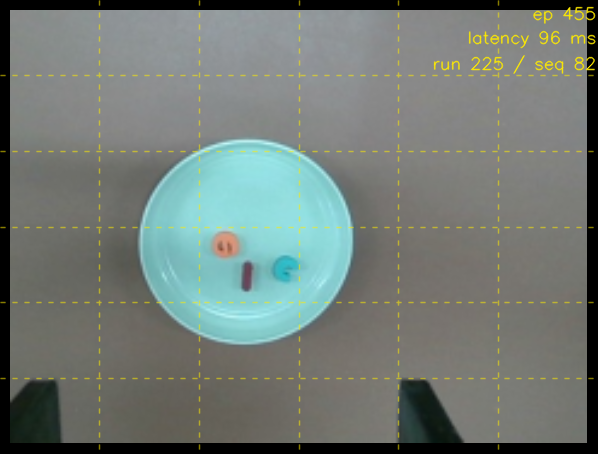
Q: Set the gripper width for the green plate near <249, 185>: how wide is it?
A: My estimate is 198 mm.
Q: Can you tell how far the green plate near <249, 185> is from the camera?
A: Looks like 546 mm.
